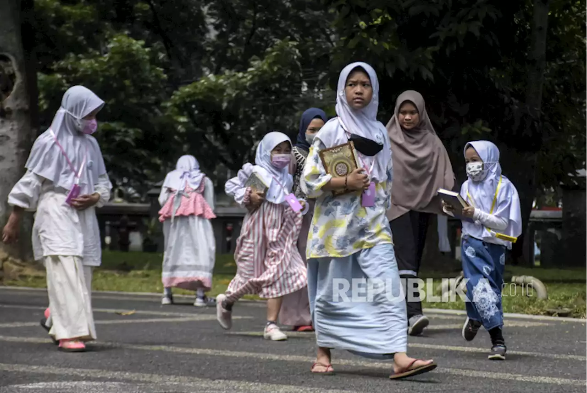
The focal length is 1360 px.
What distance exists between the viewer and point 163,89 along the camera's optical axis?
97.3 ft

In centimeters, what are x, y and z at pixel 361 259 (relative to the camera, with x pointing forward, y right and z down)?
(751, 38, 35)

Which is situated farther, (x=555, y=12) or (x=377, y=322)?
(x=555, y=12)

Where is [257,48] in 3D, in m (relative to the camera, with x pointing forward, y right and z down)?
(32.12, -0.85, -3.50)

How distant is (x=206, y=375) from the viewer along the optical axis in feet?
24.6

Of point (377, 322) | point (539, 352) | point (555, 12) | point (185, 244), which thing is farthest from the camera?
point (555, 12)

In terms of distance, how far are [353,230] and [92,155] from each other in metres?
2.73

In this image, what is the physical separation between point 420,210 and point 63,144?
9.49 feet

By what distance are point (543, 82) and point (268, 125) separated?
10879 millimetres

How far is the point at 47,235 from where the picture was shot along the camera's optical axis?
9.24m

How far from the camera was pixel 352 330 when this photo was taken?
7445 mm

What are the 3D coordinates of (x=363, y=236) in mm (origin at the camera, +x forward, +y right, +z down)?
(7535, 391, 224)

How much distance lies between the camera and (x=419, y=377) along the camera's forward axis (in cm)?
739

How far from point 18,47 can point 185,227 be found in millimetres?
5236

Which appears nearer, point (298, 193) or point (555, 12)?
point (298, 193)

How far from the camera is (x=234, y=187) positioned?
1127 centimetres

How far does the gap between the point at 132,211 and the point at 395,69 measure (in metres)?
19.3

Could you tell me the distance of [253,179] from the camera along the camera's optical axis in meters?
10.9

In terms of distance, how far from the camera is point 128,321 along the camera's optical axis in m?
12.1

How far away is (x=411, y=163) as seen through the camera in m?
10.7

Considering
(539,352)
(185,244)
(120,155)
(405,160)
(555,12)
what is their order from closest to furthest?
(539,352)
(405,160)
(185,244)
(555,12)
(120,155)

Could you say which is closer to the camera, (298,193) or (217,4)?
(298,193)

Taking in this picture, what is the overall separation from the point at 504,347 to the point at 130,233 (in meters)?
27.6
